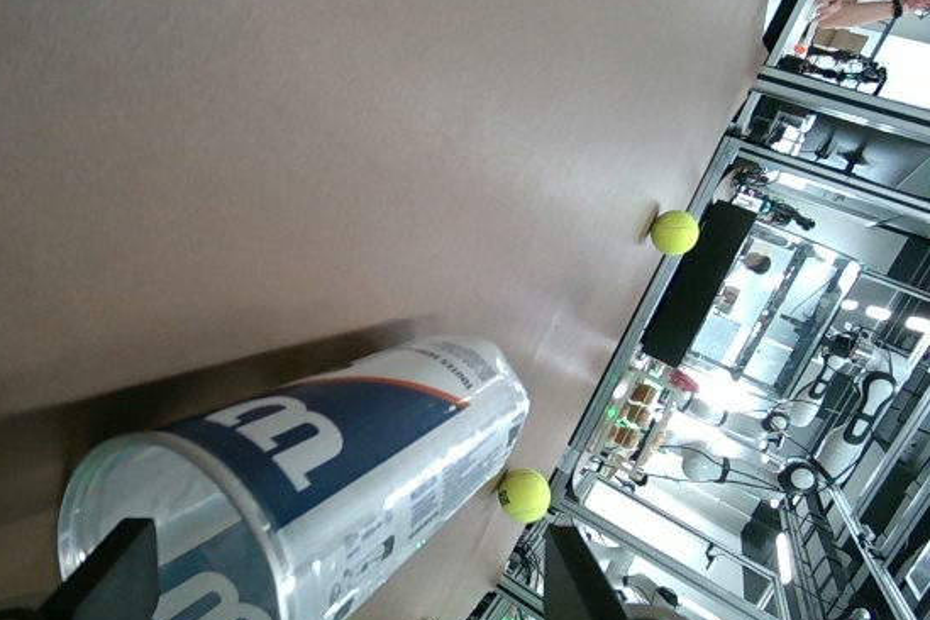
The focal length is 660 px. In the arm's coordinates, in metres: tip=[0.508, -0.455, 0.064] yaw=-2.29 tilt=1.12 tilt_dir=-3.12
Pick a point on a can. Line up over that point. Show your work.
Can: at (337, 473)
Where the gripper would land: (332, 546)
Gap right in the image ≈ 0.016 m
Gap up in the image ≈ 0.003 m
Image right, in the arm's axes = (cos(yaw), sin(yaw)) = (cos(-2.29), sin(-2.29)) = (-0.659, -0.752)
Image up, in the arm's axes = (-sin(yaw), cos(yaw)) = (0.752, -0.659)
Move = gap right · image right + gap up · image up = 0.016 · (-0.659, -0.752) + 0.003 · (0.752, -0.659) = (-0.008, -0.014) m
New position = tip + move = (0.508, -0.455) + (-0.008, -0.014) = (0.500, -0.469) m
Distance to move = √((-0.008)² + (-0.014)²) = 0.016 m
Already lined up (within 0.02 m)? 0.016 < 0.02, so yes
